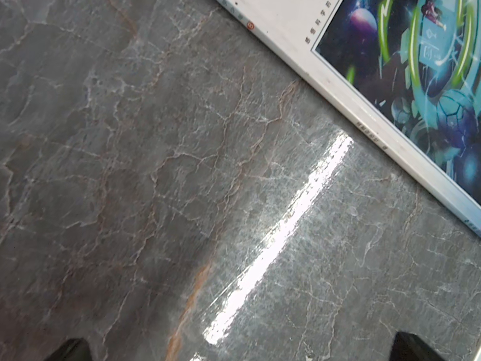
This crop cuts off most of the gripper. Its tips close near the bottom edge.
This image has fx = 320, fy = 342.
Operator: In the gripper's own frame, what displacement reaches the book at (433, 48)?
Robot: 123 mm to the right, 58 mm up, 156 mm forward.
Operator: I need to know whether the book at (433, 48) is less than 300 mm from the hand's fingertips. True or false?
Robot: True.
